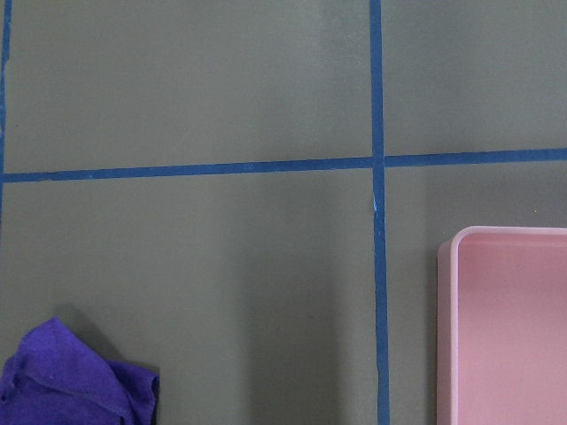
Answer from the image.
Input: Work out how far the spot at pixel (92, 143) is from the camera's viewpoint.
Output: Roughly 16.7 in
Input: Depth estimate for the spot at pixel (400, 318), please.
Output: Roughly 14.0 in
Input: I need to know if the spot at pixel (41, 278) is closer than 21 in to the camera.
Output: Yes
Input: What distance is the spot at pixel (323, 282) from the camera at?
Output: Roughly 14.6 in
Input: How much farther off is the spot at pixel (188, 61) than the spot at pixel (554, 44)?
Output: Roughly 2.5 in
Input: Distance from camera to the spot at pixel (428, 14): does it exceed 30 in?
Output: No
